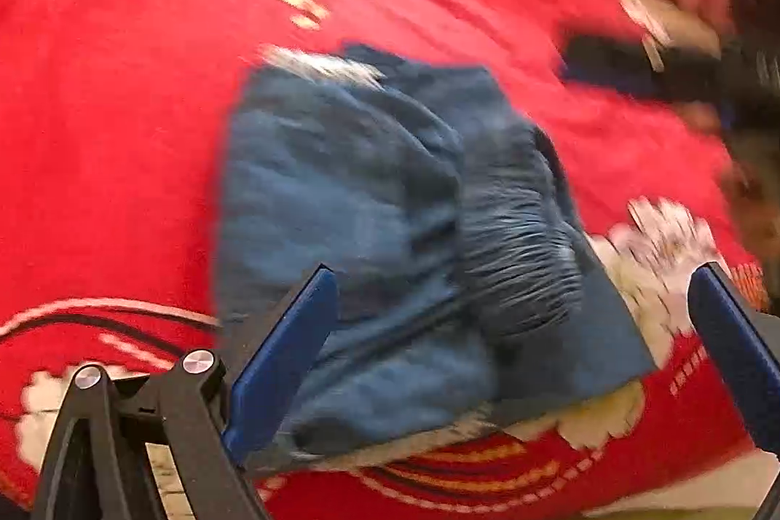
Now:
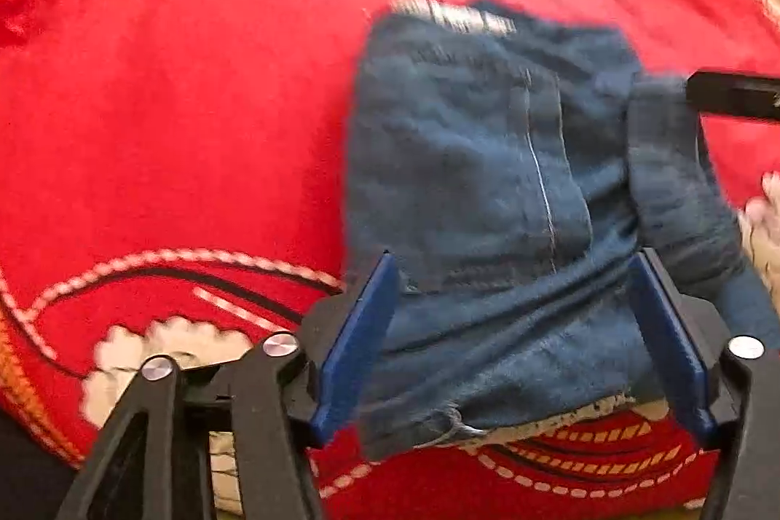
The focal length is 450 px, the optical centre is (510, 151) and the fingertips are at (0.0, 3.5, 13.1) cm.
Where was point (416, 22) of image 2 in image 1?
[282, 74]
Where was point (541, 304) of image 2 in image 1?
[370, 341]
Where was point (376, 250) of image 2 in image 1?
[249, 292]
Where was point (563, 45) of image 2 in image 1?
[427, 88]
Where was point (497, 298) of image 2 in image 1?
[345, 333]
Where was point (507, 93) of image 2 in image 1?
[357, 142]
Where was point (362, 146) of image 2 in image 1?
[238, 195]
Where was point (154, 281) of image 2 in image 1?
[67, 328]
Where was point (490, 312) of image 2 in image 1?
[336, 346]
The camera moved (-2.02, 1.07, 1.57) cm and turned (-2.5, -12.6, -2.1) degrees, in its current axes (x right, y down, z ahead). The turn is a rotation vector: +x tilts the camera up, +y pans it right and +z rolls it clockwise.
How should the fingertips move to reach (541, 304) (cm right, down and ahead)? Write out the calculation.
Same point in image 1: (370, 341)
Lens distortion: too large to triangulate
Estimated depth: about 13.7 cm
Right of the camera: about 1.0 cm
Down from the camera: about 4.9 cm
From the fingertips = (right, down, depth) - fingertips = (1.0, 4.9, 13.7) - (0.0, 3.5, 13.1) = (1.0, 1.4, 0.6) cm
Between the fingers? maybe
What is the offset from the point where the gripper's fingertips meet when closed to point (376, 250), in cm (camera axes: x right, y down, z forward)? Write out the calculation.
Same point in image 1: (249, 292)
Lens distortion: too large to triangulate
Estimated depth: about 14.2 cm
Right of the camera: about -4.5 cm
Down from the camera: about 3.3 cm
From the fingertips = (right, down, depth) - fingertips = (-4.5, 3.3, 14.2) - (0.0, 3.5, 13.1) = (-4.5, -0.2, 1.1) cm
Between the fingers? maybe
